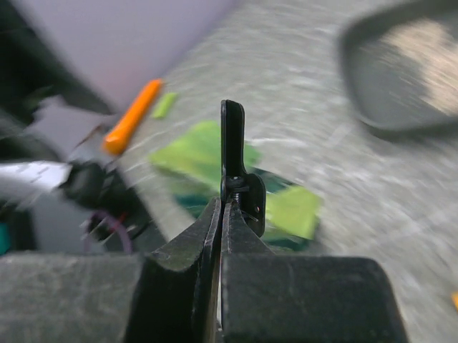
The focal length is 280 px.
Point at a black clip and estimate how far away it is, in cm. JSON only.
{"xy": [242, 187], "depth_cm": 15.4}
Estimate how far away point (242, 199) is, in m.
0.16
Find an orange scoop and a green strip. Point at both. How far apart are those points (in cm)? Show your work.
Orange scoop: at (117, 141), depth ≈ 69.5 cm
Green strip: at (161, 108), depth ≈ 71.3 cm
Offset across the image ≈ 13.5 cm
Depth offset = 71.3 − 69.5 = 1.8 cm
Distance = √(offset across the image² + depth offset²) = √(13.5² + 1.8²) = 13.6 cm
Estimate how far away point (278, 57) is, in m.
0.64
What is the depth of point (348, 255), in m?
0.41
